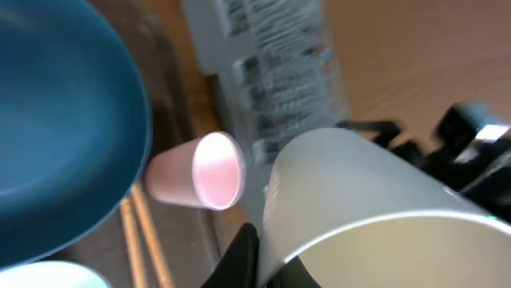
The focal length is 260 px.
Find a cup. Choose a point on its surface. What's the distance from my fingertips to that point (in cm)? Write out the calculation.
Where the fingertips would meet: pixel (254, 236), depth ≈ 9.5 cm
Cup: pixel (196, 172), depth ≈ 23.4 cm
Forward = object depth - fingertip depth = 23.4 - 9.5 = 13.9 cm
Right of the fingertips ≈ -5.4 cm
Down from the fingertips ≈ -0.9 cm
Distance = √(forward² + right² + down²) = √(13.9² + (-5.4)² + (-0.9)²) = 14.9 cm
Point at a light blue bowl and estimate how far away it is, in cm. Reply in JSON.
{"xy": [75, 113], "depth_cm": 22.6}
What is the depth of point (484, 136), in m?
0.217
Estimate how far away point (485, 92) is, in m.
0.684
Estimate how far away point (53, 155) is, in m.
0.211
